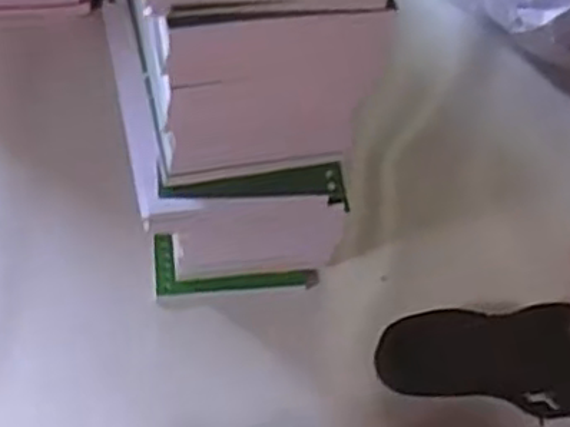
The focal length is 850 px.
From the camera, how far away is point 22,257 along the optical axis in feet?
1.512

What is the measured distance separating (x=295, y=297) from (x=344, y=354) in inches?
1.59

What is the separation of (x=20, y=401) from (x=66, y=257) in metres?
0.085

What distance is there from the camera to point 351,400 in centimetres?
42.3

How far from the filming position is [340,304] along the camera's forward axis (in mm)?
453

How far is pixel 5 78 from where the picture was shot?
53.0 cm

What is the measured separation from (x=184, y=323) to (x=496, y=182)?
20.9 centimetres

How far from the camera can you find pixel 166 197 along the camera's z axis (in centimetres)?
35.5

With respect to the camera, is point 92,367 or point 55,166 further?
point 55,166

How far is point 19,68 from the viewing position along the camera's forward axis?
53.5 centimetres

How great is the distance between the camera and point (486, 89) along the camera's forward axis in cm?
55.3

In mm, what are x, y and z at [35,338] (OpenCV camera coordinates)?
(-127, 63, 433)

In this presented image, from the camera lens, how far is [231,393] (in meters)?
0.423

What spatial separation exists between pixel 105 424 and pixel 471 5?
364 mm

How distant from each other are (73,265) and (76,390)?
7.3cm

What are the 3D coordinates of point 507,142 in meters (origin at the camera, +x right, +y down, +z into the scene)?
(0.138, -0.045, 0.536)

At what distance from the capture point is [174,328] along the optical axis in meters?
0.442

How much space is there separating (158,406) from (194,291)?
0.064m

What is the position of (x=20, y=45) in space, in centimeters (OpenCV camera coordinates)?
(-17.2, -10.9, 54.5)
